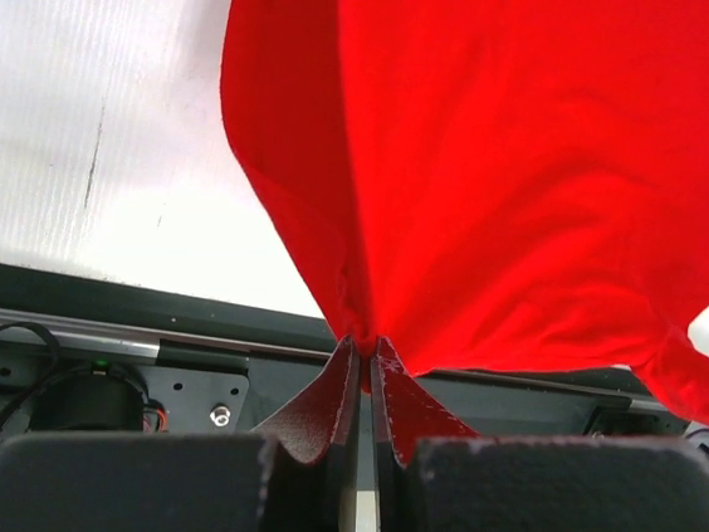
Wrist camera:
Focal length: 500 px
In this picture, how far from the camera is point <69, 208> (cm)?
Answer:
28.3
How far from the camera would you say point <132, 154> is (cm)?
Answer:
28.4
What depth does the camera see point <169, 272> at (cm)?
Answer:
31.7
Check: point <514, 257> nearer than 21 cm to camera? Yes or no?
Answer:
no
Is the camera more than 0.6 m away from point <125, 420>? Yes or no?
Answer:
no
